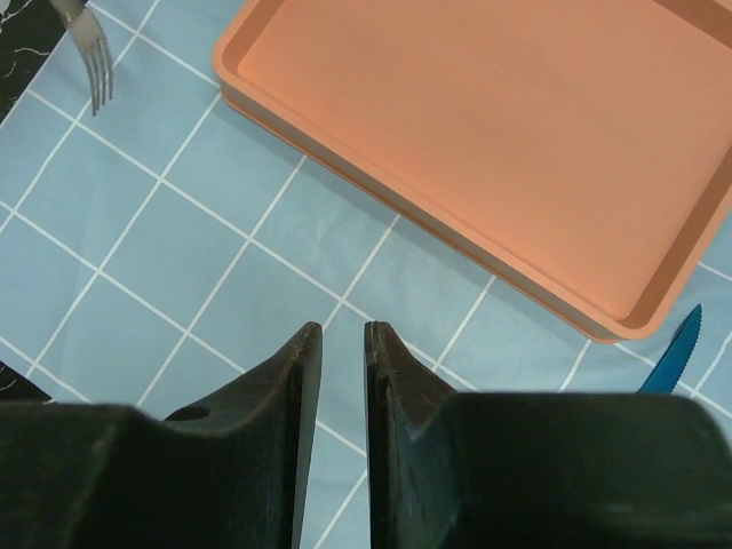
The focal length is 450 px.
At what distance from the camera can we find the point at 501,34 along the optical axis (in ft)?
1.05

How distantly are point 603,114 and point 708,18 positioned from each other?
0.09 m

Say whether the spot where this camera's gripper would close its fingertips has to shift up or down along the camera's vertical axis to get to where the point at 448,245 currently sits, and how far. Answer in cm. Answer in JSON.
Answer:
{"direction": "up", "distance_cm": 4.1}

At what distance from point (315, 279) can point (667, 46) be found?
301mm

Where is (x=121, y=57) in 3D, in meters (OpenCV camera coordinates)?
(-0.187, -0.169, 0.340)

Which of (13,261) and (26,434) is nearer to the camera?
(26,434)

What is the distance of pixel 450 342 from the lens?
0.32m

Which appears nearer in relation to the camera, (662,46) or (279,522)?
(279,522)

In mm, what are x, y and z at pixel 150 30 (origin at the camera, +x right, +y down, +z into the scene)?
(-165, -190, 340)

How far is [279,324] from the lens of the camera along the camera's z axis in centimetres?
32.4

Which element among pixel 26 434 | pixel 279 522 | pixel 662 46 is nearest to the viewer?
pixel 26 434

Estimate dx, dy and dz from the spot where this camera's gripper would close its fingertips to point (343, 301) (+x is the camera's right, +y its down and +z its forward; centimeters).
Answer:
(-0.9, -0.1, 17.4)

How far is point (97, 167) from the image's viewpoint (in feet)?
1.10

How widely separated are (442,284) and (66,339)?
0.28 metres

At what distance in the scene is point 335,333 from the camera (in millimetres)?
322

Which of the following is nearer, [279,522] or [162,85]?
[279,522]

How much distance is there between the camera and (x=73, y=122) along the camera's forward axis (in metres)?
0.34

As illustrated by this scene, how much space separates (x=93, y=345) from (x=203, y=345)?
8.3 cm

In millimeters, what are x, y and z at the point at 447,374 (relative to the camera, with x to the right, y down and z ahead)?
(57, 68, 318)

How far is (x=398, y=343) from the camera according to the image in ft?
0.39

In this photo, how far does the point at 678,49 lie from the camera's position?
0.32 m

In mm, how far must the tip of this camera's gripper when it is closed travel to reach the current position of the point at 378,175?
168

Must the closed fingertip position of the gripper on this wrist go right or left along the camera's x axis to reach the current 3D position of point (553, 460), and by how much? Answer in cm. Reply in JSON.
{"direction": "right", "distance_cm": 2.1}

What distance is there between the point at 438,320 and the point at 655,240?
159 mm

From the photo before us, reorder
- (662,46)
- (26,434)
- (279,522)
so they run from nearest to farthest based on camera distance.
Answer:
1. (26,434)
2. (279,522)
3. (662,46)

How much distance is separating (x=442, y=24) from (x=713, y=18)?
184mm

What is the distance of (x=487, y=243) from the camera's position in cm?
28.9
